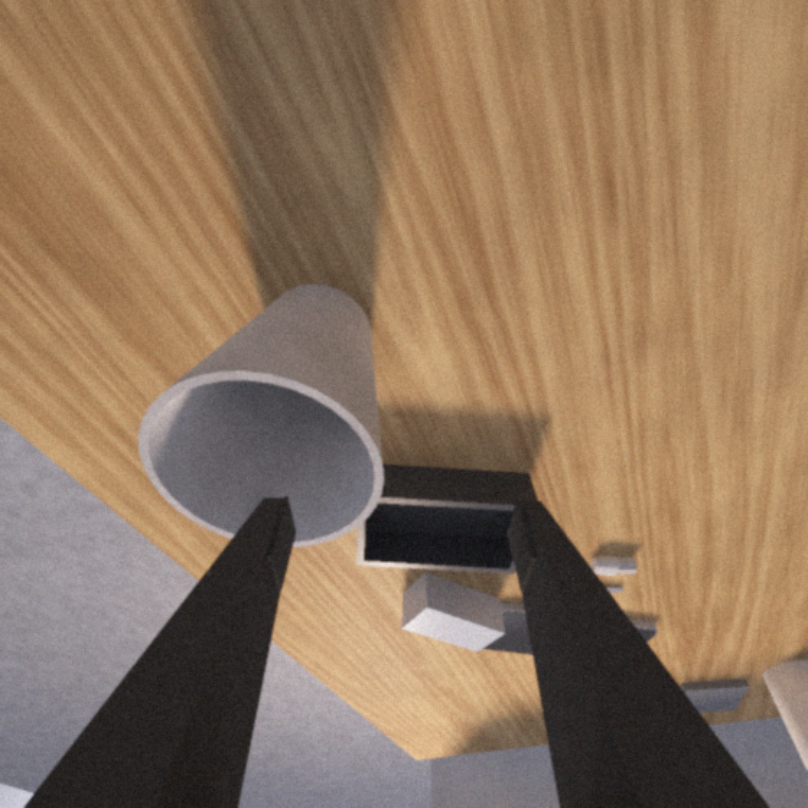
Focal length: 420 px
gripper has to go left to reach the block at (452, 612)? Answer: no
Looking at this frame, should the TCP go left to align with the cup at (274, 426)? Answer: yes
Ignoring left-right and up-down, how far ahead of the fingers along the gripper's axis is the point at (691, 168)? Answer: 5.0 in
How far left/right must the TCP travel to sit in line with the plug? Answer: right 6.5 in
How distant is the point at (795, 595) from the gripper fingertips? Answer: 17.5 in
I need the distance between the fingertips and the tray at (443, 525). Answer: 8.0 in
